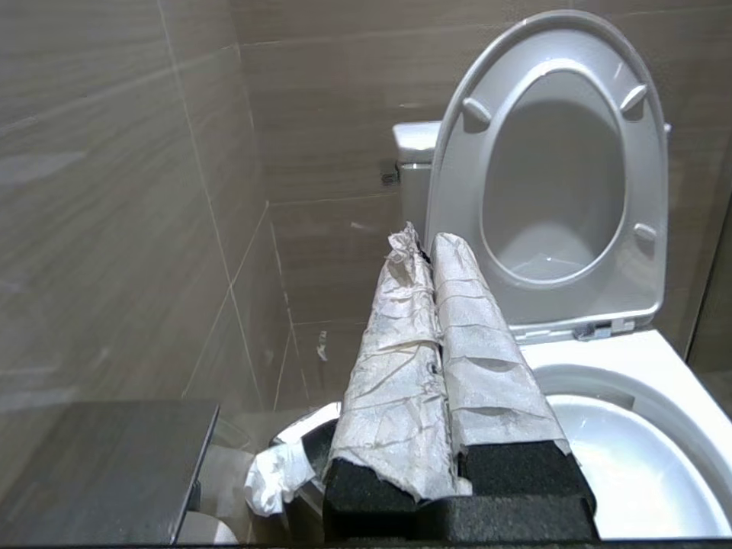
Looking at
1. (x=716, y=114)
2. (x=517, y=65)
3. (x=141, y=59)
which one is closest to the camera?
(x=141, y=59)

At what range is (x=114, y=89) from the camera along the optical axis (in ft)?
1.470

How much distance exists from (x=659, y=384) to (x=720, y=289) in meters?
0.589

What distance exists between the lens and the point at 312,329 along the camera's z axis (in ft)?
4.004

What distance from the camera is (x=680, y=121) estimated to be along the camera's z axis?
0.971 metres

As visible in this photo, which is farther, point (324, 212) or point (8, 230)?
point (324, 212)

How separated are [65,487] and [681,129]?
45.03 inches

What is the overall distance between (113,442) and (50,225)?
155 millimetres

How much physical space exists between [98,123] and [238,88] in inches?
20.27

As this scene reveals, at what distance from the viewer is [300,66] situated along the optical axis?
934mm

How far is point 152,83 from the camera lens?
53.4 cm

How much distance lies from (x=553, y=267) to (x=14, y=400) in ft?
2.344

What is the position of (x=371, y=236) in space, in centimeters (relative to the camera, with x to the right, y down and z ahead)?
(1.5, -8.3, 110.5)

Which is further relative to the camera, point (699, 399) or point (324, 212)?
point (324, 212)

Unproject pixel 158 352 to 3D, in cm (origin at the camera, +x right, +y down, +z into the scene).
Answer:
(-20.5, 7.8, 49.7)

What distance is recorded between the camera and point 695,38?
0.902 metres

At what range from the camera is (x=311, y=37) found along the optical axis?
2.988ft

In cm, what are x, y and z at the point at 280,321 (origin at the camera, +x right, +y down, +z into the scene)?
(-18.6, 10.4, 109.8)

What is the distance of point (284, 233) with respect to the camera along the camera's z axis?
3.596 feet

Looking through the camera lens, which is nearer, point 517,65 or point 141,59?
point 141,59

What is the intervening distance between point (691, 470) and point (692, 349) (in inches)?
26.06

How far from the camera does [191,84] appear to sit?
65.3cm

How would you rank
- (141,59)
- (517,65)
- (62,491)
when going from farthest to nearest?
(517,65), (141,59), (62,491)
